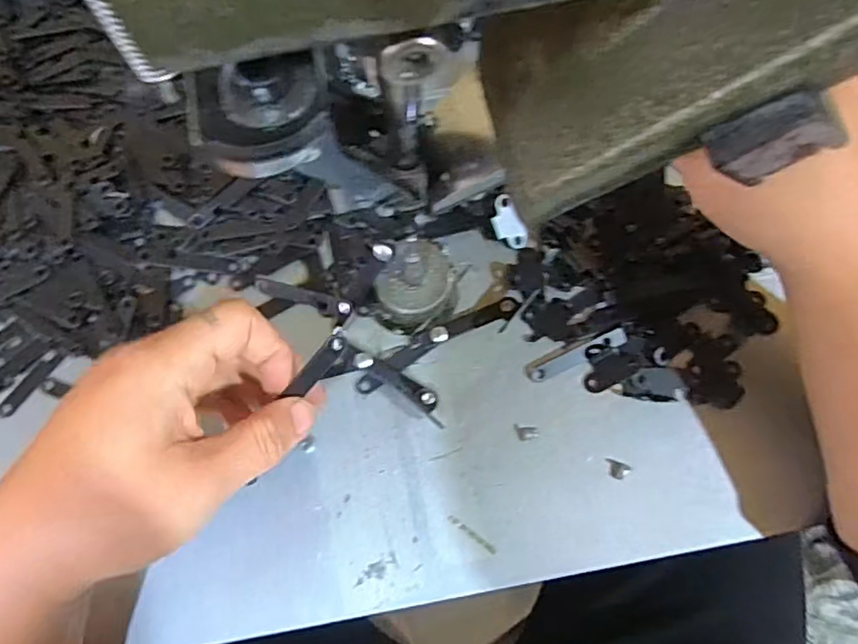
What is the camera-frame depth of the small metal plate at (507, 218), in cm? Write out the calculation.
Opposite edges: (496, 196), (524, 248)
Physical span across the view ≈ 3.0 cm
Span in pixels = √((524 - 496)² + (248 - 196)²) = 59 px
Focal length ≈ 610 px
Depth = focal length × physical span / span in pixels = 610 × 3.0 / 59 = 31.0 cm
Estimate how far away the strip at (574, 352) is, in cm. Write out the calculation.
Opposite edges: (527, 377), (622, 330)
Physical span across the view ≈ 5.3 cm
Span in pixels = √((622 - 527)² + (377 - 330)²) = 106 px
Depth = focal length × physical span / span in pixels = 610 × 5.3 / 106 = 30.5 cm
